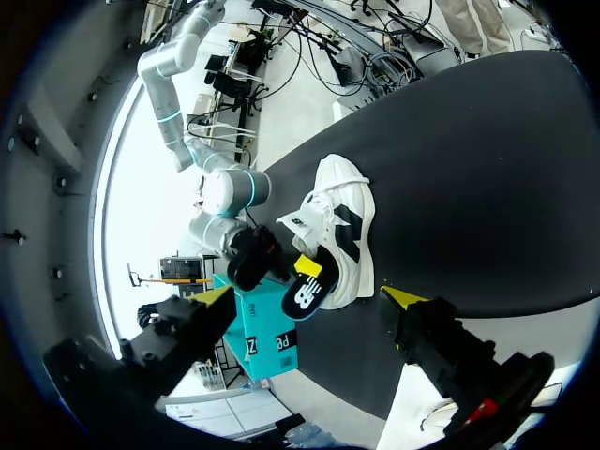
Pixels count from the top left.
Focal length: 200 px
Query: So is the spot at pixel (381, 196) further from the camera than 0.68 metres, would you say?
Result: nope
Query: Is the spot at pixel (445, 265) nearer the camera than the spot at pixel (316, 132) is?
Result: yep
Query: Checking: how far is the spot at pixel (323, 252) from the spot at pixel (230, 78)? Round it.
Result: 3.67 metres
